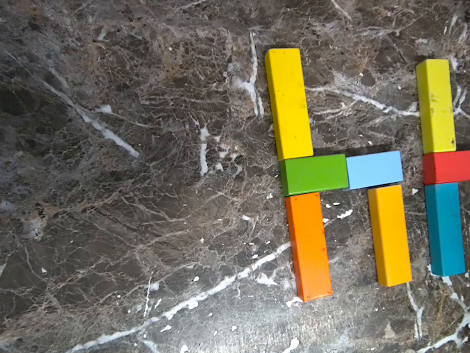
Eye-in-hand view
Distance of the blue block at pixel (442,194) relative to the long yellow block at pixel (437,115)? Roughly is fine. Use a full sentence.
In the real scene, the long yellow block at pixel (437,115) and the blue block at pixel (442,194) are separated by 8 centimetres, point to point.
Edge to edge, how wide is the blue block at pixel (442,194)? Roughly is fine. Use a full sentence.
The true width of the blue block at pixel (442,194) is 3 centimetres.
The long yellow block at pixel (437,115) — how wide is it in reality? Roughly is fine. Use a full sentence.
The width across the long yellow block at pixel (437,115) works out to 3 centimetres.
